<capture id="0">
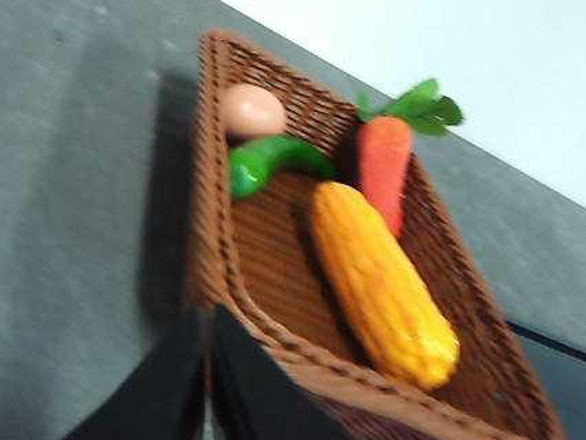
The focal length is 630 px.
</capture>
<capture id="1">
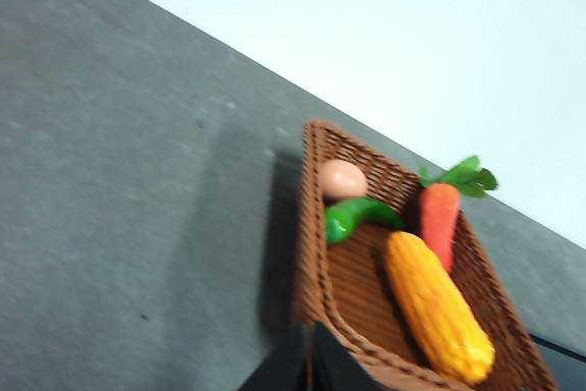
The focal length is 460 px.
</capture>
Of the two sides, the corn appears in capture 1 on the right.
